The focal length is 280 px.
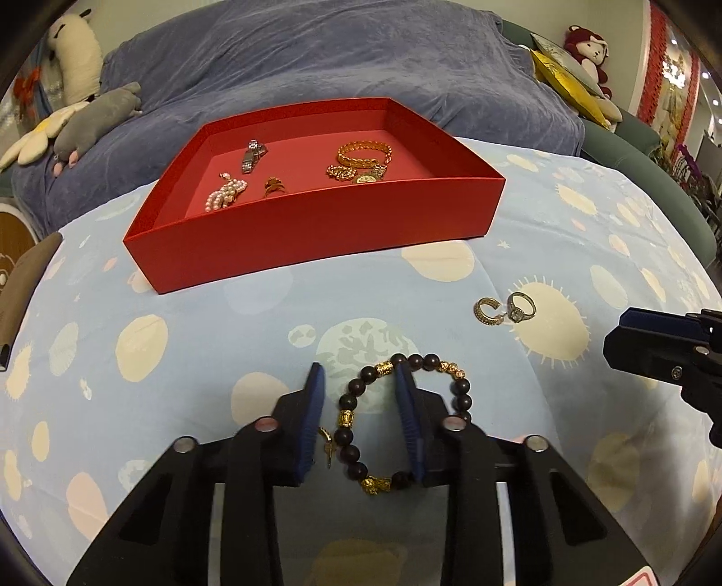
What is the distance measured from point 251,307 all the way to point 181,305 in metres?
0.050

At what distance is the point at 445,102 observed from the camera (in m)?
0.635

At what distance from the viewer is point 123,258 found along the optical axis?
17.5 cm

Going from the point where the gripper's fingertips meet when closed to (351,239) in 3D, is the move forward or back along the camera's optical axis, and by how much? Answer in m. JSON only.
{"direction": "forward", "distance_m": 0.033}

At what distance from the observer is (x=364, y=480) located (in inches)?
3.77

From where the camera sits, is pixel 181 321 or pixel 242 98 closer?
pixel 181 321

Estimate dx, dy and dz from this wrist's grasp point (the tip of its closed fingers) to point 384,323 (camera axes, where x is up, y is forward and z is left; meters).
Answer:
(0.024, 0.014, -0.012)

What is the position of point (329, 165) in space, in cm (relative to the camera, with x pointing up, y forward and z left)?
(13.6, 25.2, 3.2)

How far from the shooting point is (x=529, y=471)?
54 mm

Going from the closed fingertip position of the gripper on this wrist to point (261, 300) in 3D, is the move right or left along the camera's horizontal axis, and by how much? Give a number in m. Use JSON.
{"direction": "left", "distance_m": 0.057}

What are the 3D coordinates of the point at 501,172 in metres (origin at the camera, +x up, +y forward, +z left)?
(0.147, 0.264, -0.157)

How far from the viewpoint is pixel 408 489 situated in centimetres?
9.5

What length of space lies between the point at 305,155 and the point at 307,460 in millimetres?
291

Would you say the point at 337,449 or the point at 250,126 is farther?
the point at 250,126

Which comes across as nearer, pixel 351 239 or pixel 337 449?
pixel 337 449

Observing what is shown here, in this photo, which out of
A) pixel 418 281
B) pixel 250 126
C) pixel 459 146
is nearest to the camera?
pixel 418 281

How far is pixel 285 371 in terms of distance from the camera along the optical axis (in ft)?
0.418

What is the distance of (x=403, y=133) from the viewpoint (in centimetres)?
27.5

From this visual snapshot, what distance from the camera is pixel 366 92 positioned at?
1.935ft

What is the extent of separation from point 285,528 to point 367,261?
0.493ft

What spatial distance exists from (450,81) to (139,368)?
1049 millimetres

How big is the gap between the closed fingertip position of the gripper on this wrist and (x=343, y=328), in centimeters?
2.7

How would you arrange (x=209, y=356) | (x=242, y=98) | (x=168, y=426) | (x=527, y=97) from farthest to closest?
(x=527, y=97)
(x=242, y=98)
(x=209, y=356)
(x=168, y=426)

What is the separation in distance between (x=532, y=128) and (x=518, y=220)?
864 mm

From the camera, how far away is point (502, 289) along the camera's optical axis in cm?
16.1

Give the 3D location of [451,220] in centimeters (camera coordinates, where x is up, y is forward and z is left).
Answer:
(5.4, 17.0, -5.8)

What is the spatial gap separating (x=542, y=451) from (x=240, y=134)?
38.9cm
